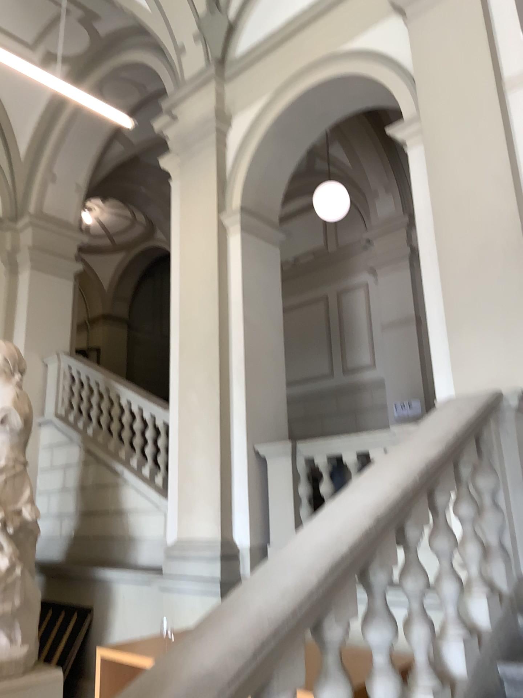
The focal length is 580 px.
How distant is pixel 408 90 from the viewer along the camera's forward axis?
4395 millimetres

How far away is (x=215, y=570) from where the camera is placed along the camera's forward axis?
15.1 feet

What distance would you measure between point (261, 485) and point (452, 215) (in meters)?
2.63

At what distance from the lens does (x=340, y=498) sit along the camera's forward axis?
6.61 feet

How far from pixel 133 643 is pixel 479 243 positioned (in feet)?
10.2

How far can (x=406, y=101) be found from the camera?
439cm

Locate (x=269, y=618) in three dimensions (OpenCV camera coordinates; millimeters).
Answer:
(23, 681, 1430)

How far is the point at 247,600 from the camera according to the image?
5.13 feet

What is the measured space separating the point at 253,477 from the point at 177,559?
908 millimetres

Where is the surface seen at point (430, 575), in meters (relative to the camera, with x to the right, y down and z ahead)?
(0.68, 0.94, 2.34)

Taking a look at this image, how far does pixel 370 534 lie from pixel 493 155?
2741 mm

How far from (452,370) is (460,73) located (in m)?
2.04

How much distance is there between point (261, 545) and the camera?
15.7ft

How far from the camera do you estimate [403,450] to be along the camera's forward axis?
7.72 ft

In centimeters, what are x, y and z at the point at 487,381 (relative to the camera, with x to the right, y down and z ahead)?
(135, 24, 346)

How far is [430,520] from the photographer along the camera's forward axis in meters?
2.38

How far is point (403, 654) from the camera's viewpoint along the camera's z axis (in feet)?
9.51
